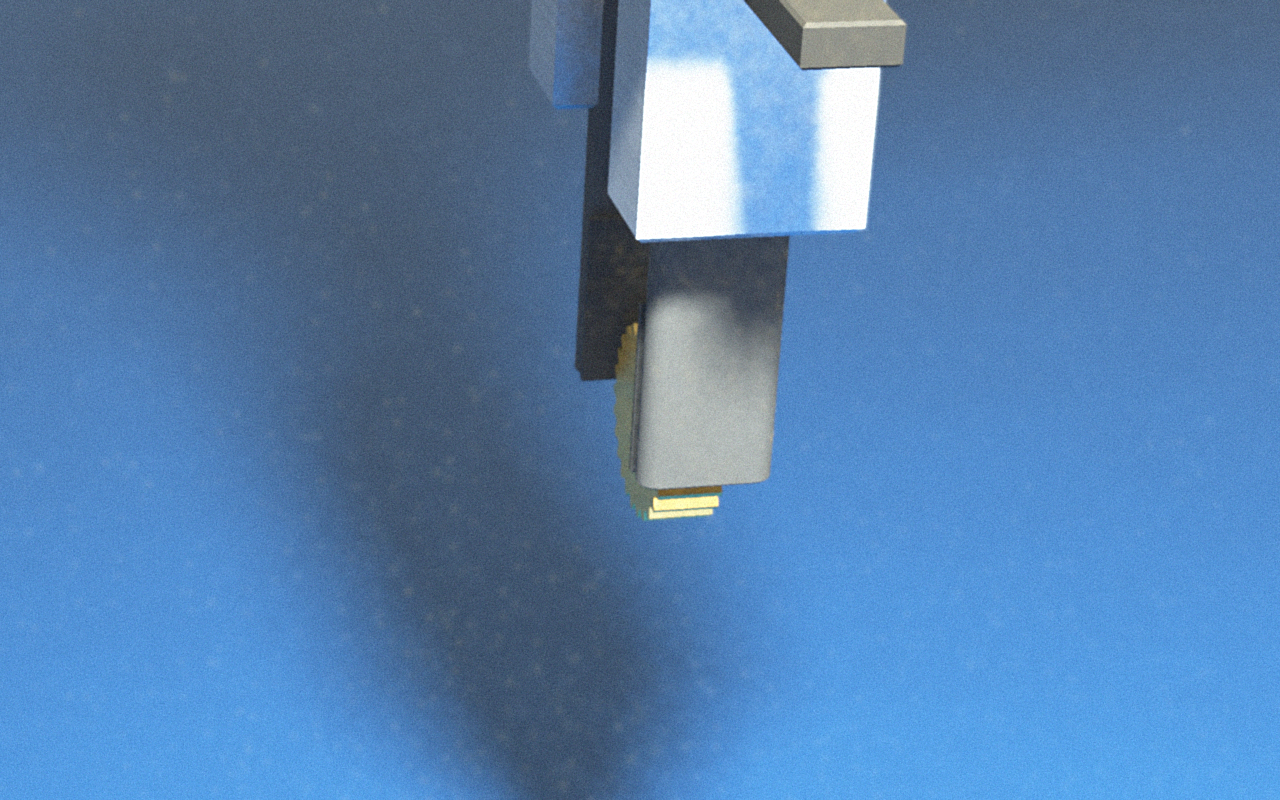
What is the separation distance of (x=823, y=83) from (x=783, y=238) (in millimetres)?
29

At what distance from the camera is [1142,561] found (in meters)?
0.748

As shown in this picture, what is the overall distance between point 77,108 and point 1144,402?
51.5cm

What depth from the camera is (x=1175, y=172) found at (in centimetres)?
109.3

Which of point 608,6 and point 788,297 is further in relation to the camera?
point 788,297

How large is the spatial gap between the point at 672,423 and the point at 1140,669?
252 millimetres

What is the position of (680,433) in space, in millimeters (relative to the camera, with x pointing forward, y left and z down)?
(463, -6, 5)

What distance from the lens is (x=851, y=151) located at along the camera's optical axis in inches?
17.23

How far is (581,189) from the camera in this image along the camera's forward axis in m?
1.091

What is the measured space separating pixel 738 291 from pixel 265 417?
42.5 centimetres

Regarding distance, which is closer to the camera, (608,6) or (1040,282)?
(608,6)

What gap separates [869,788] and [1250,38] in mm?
725

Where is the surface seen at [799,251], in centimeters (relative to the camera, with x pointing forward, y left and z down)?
(101.0, -4.9, -4.6)

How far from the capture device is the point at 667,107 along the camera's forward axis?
428 mm

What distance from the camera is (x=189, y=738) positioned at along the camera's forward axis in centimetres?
66.5

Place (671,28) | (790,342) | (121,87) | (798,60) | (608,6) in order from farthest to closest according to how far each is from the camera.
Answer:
(121,87), (790,342), (608,6), (671,28), (798,60)

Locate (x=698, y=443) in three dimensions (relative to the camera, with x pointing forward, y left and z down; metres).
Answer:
(0.464, -0.008, 0.006)

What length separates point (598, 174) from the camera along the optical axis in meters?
0.484

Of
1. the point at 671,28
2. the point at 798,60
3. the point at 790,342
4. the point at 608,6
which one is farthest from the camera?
the point at 790,342

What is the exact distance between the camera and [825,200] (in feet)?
1.443

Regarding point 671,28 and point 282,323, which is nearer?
point 671,28

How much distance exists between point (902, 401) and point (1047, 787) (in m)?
0.244

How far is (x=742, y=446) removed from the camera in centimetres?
46.6
